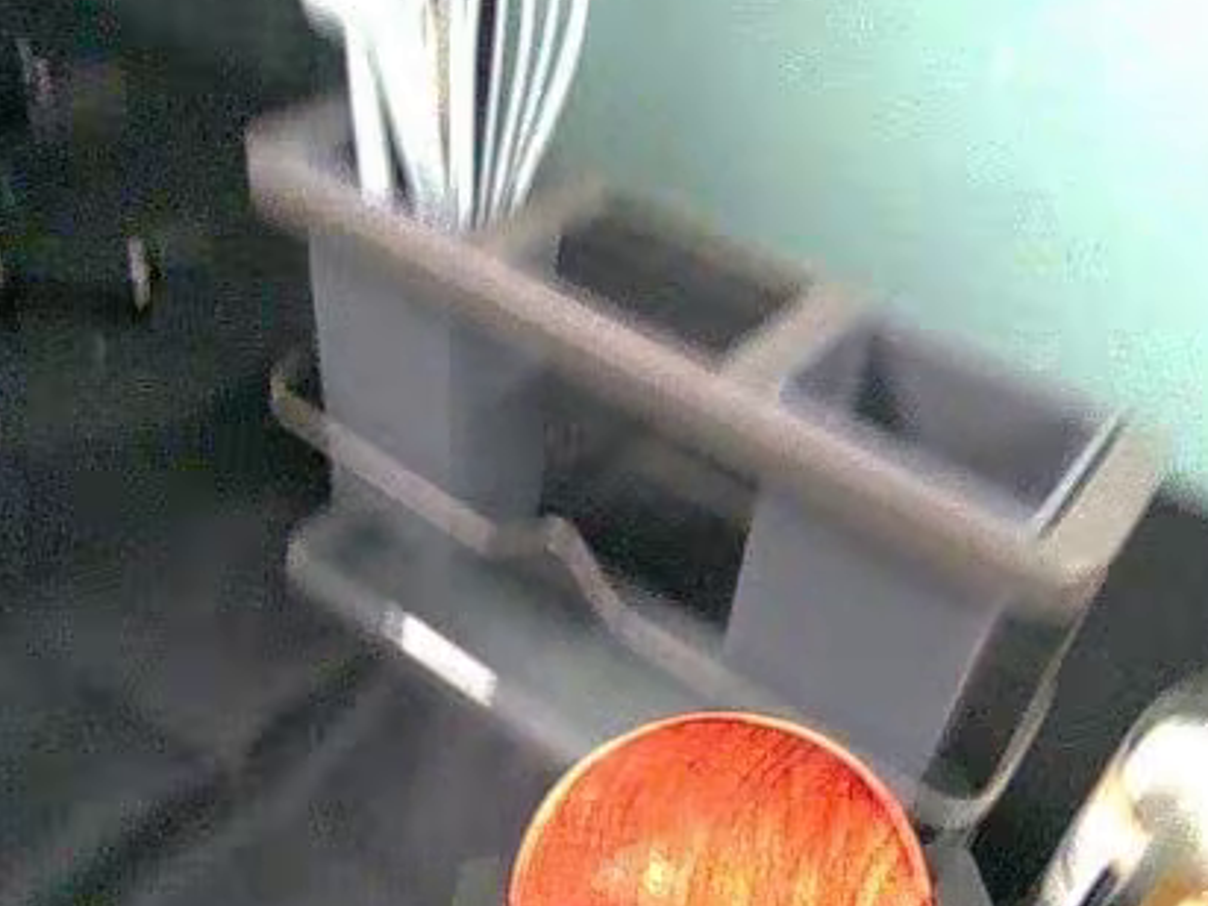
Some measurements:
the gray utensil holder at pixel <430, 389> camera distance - 317 millimeters.
